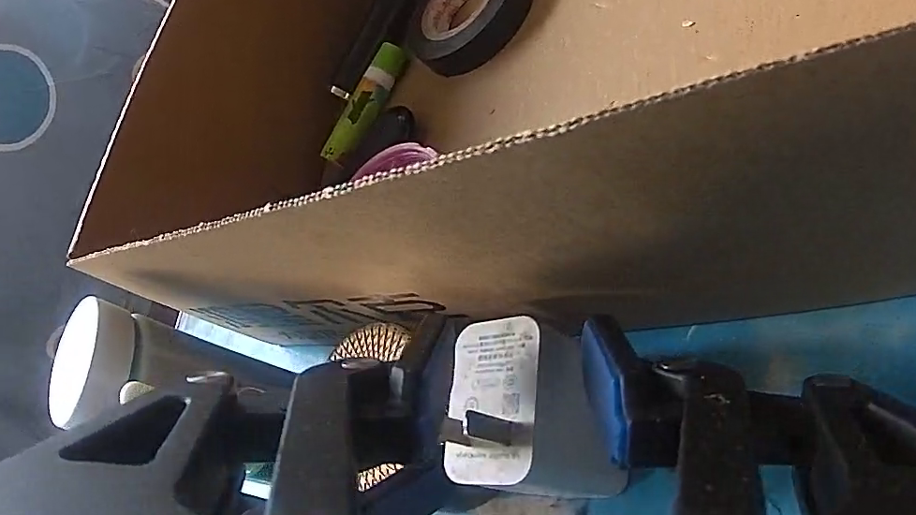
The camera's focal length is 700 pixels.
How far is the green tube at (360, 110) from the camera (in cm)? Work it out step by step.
True span ~ 6.9 cm
Opposite edges: (330, 163), (399, 45)
Apparent span = sqrt((399 - 330)**2 + (163 - 45)**2) = 137 px
Depth = focal length * true span / apparent span = 700 * 6.9 / 137 = 35.3 cm
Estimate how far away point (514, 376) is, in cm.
13.8
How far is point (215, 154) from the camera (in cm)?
31.4
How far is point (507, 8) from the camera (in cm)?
30.4
